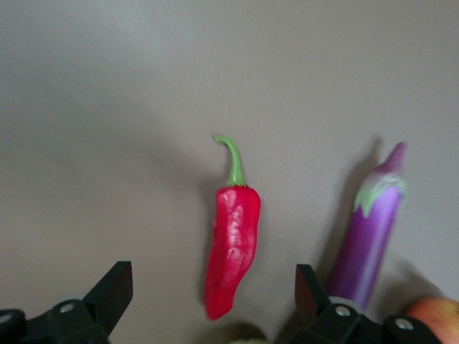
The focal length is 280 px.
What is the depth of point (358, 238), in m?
0.25
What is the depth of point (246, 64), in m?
0.25
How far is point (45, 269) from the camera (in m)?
0.27
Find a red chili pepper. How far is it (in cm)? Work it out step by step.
Location: (238, 201)
Edge pixels: (228, 310), (238, 152)
Span in the image = √((238 − 228)² + (310 − 152)²) = 158 px
Real span ≈ 14.2 cm
Distance from the camera = focal length × real span ÷ span in the image = 280 × 14.2 ÷ 158 = 25.2 cm
